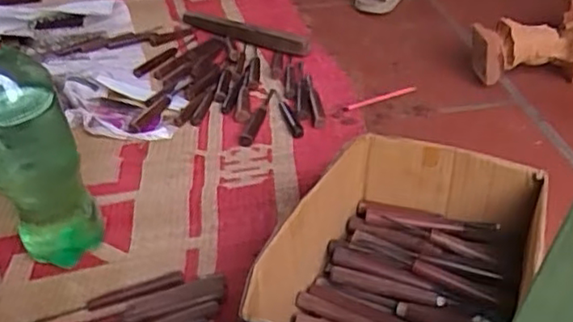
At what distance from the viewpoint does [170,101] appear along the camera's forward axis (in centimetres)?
114.6

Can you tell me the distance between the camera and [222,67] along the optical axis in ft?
4.05

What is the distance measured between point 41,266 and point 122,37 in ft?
2.04

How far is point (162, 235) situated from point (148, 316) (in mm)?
151

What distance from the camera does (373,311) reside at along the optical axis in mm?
709

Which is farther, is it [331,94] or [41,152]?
[331,94]

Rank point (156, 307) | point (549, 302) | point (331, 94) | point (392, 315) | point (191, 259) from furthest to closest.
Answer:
point (331, 94), point (191, 259), point (156, 307), point (392, 315), point (549, 302)

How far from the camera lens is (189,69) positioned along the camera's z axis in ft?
4.00

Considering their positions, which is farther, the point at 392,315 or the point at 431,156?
the point at 431,156

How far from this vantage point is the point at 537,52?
1.10 metres

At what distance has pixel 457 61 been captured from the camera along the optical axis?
1.20 m

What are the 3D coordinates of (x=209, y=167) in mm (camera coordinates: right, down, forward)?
(-119, 9, 1011)

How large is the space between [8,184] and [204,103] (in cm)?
45.3

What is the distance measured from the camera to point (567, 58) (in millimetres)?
1090

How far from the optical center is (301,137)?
105.3 centimetres

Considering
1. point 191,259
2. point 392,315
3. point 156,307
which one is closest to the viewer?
point 392,315

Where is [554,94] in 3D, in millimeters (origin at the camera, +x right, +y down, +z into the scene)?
(492, -123, 1181)

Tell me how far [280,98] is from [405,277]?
0.51m

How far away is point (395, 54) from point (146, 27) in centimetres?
55.5

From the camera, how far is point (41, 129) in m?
0.72

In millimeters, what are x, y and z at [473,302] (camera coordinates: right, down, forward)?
(201, 153, 702)

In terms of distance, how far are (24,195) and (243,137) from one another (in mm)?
380

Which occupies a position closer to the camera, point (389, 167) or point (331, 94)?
point (389, 167)
